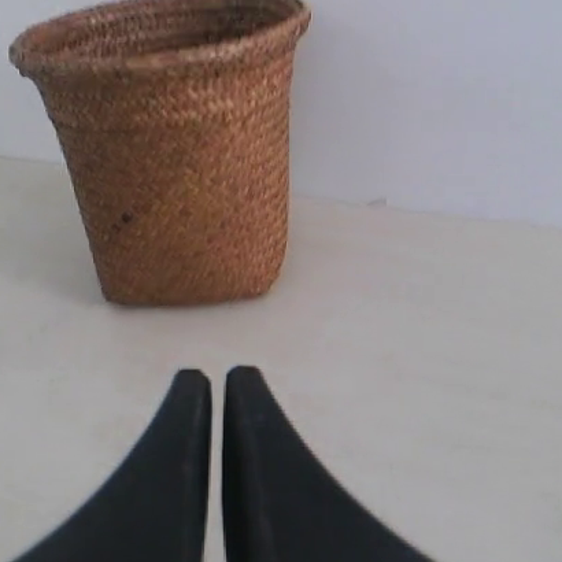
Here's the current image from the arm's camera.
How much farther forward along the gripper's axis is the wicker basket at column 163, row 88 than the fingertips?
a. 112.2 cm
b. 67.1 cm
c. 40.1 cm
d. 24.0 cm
c
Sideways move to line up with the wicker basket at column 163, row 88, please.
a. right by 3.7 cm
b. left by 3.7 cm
b
